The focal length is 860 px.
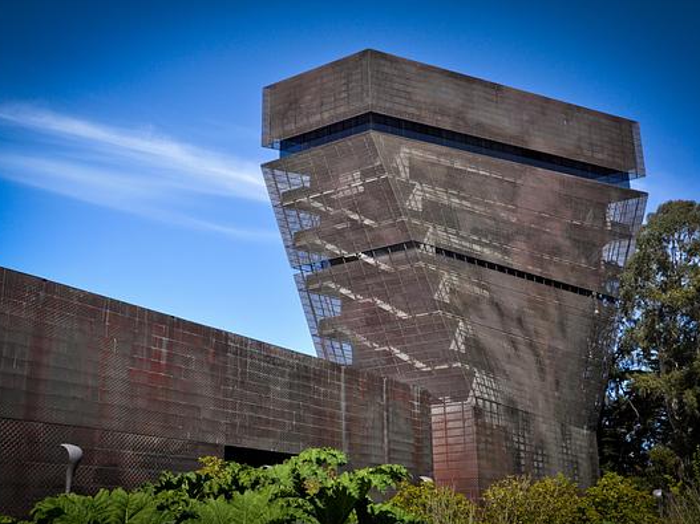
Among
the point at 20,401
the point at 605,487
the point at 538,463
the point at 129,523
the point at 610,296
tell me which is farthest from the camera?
the point at 610,296

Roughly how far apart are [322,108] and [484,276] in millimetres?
14151

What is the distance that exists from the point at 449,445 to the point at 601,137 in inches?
1087

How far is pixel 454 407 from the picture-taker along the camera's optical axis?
1681 inches

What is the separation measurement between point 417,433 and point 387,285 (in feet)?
37.7

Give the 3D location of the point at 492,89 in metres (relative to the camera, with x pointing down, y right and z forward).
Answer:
(-11.13, 9.16, 55.44)

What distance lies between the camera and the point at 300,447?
31.1 meters

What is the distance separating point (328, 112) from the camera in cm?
5196

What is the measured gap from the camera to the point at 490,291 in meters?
49.7

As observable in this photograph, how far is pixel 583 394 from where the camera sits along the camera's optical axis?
175 ft

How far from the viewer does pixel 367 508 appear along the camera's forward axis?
1263 centimetres

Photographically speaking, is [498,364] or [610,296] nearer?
[498,364]

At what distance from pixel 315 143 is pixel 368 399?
2159cm

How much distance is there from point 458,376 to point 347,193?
12581 mm

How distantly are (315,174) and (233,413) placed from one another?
25271mm

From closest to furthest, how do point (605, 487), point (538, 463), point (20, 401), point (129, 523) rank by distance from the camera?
point (129, 523) → point (20, 401) → point (605, 487) → point (538, 463)

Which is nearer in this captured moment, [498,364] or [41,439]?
[41,439]

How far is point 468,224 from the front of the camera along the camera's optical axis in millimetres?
50175

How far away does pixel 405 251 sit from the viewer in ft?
157

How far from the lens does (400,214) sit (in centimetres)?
4788

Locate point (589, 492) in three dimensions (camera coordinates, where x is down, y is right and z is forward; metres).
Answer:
(9.03, 9.35, 33.57)

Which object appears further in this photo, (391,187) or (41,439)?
(391,187)

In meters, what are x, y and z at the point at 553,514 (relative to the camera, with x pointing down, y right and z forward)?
(7.61, 6.12, 25.89)
